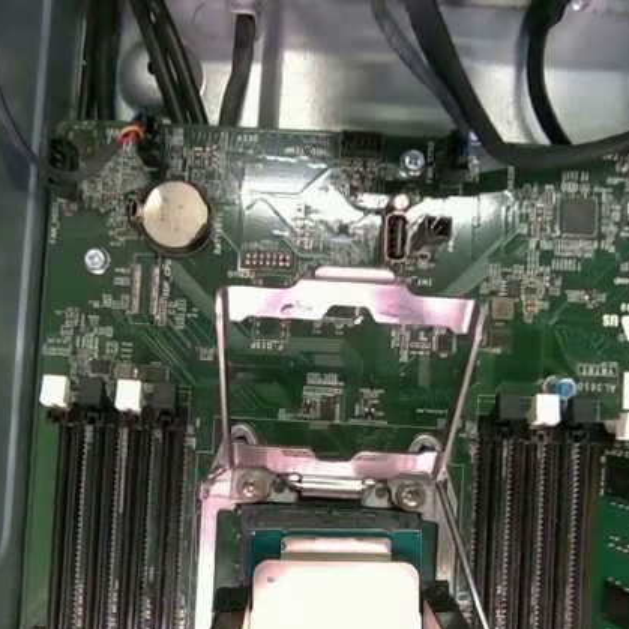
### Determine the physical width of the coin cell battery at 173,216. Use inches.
0.8

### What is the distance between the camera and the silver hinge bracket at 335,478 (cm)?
17.1

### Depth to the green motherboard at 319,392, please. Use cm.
18.0

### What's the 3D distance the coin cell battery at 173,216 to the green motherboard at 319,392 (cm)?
6.7

